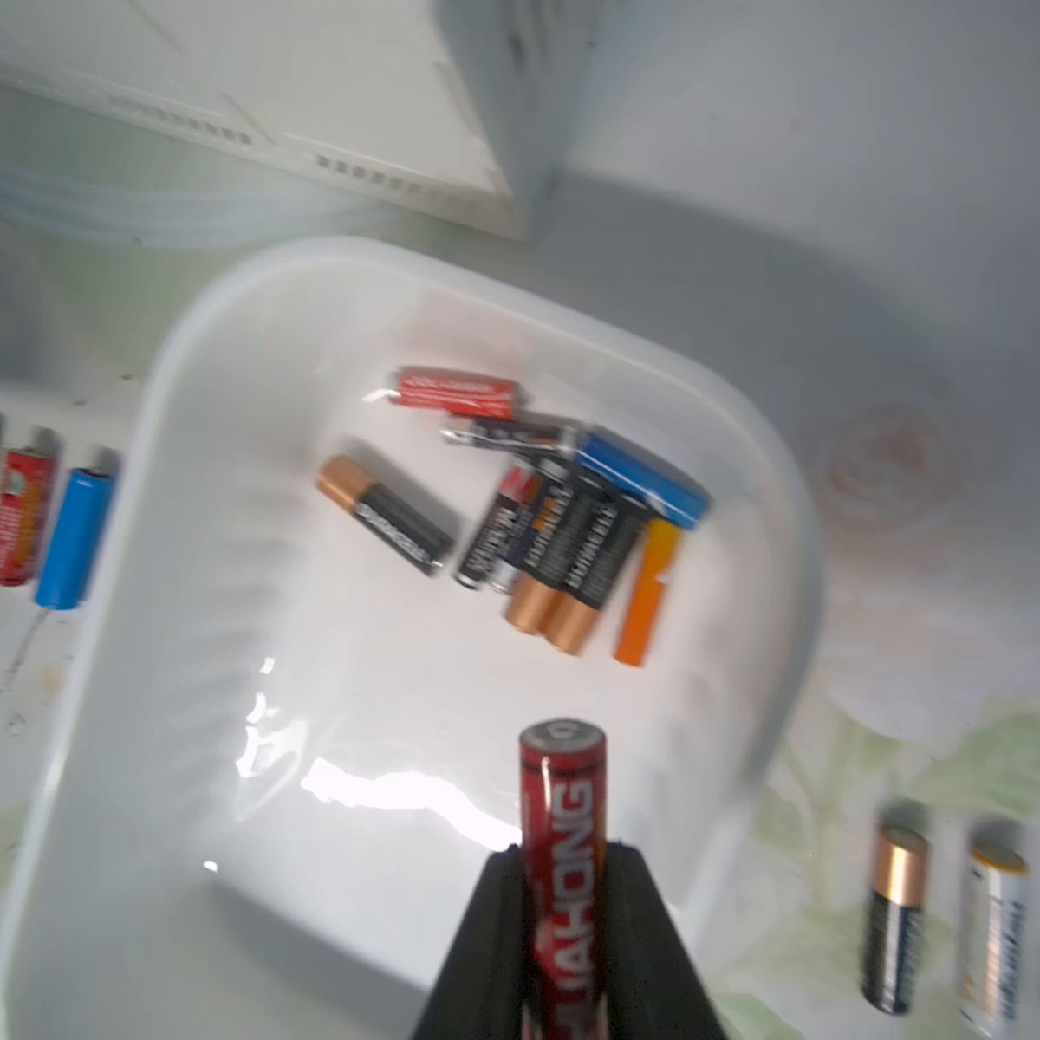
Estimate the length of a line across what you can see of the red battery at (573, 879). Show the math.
Physical span ≈ 1.1 cm
Endpoints: (524, 879), (603, 879)
Span in pixels = 603 - 524 = 79 px
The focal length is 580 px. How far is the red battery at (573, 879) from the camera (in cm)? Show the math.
Distance = focal length * physical span / span in pixels = 580 * 1.1 / 79 = 8.1 cm
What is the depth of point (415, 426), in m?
0.20
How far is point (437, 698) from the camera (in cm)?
19.9
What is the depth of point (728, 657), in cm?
18.6
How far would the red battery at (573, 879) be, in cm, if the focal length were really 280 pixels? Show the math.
Distance = focal length * physical span / span in pixels = 280 * 1.1 / 79 = 3.9 cm
